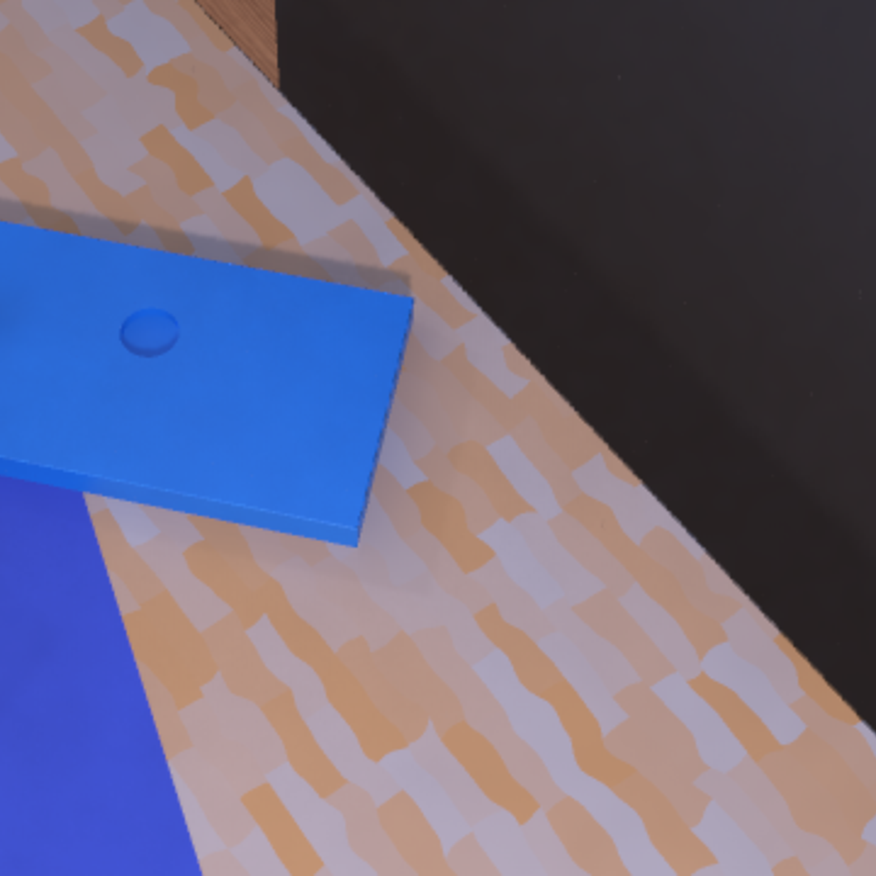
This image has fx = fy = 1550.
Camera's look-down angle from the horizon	60 deg
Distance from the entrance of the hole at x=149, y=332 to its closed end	5 millimetres
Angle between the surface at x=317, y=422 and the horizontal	0 deg
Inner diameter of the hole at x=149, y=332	25 millimetres
